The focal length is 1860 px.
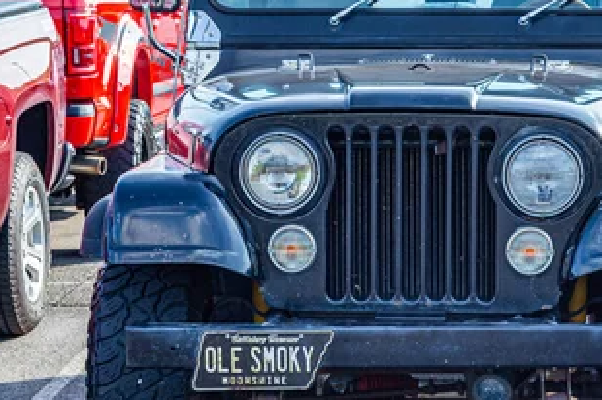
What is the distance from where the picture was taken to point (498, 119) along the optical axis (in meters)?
4.71

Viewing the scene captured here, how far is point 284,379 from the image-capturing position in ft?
15.0

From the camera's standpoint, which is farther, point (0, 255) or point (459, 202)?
point (0, 255)

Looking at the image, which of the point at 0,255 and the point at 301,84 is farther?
the point at 0,255

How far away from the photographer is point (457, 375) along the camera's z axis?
4816 millimetres

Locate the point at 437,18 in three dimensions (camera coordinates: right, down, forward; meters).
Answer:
(0.45, -0.60, 6.14)

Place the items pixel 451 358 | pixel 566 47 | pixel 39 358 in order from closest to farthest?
pixel 451 358 < pixel 566 47 < pixel 39 358

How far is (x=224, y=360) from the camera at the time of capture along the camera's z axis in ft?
15.0

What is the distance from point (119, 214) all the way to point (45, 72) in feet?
11.7

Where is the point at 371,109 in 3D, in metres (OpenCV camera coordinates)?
(0.18, -0.23, 4.73)

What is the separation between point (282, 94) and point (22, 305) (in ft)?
10.8

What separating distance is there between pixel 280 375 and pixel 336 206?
496mm

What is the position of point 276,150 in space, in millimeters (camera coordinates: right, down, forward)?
(-62, -127, 4774)

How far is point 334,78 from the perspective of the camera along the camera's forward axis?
17.1 feet

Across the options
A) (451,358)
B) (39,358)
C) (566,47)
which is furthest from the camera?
(39,358)

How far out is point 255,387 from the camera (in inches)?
180

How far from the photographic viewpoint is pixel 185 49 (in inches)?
249

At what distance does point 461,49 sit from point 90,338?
1787mm

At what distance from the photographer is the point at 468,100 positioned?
471 centimetres

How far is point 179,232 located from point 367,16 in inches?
66.3

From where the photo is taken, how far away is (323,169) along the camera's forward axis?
4.76 meters

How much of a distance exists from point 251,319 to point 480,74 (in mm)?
977
